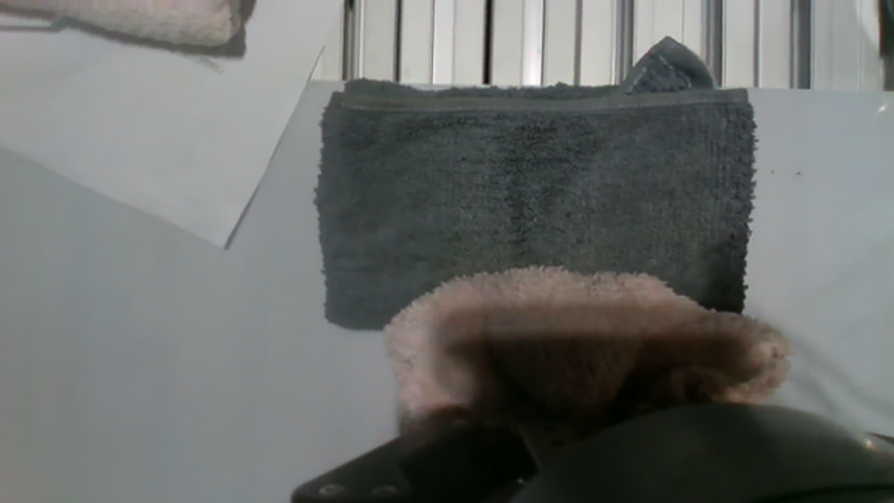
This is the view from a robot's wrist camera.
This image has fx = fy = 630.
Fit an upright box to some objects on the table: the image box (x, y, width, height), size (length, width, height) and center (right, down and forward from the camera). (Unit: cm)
1. gray towel: [316, 39, 440, 291], [18.4, 11.4, 6.6], [3.6, -2.8, 28.7] cm

